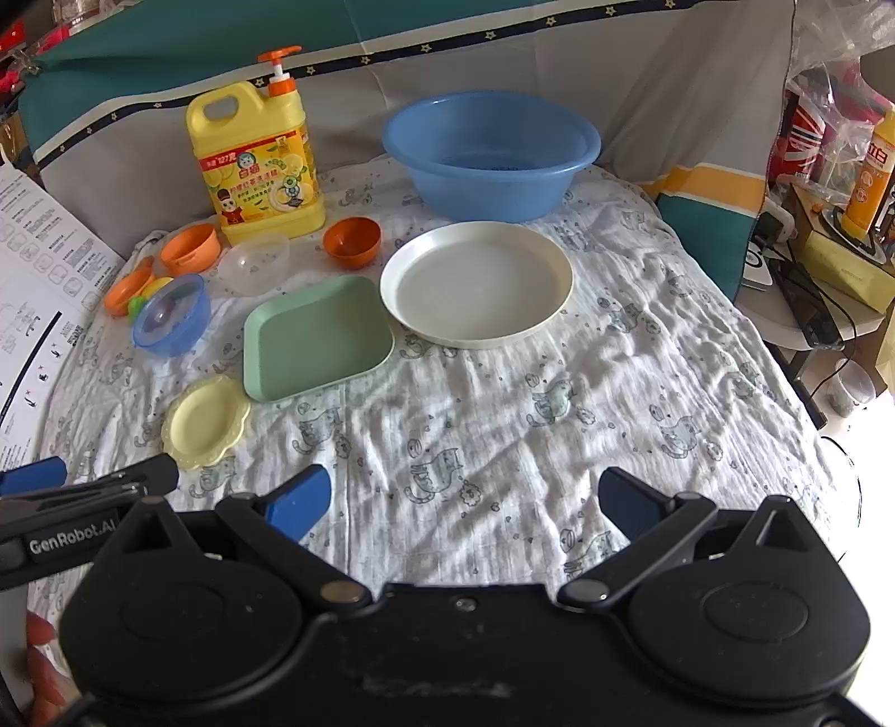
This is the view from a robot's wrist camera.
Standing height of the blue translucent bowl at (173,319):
1.8 inches.
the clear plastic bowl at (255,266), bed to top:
1.3 inches.
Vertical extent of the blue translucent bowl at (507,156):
4.1 inches.
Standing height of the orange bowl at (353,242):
1.2 inches.
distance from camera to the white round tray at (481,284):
16.2 inches.
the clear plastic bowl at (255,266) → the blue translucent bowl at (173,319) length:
4.8 inches.
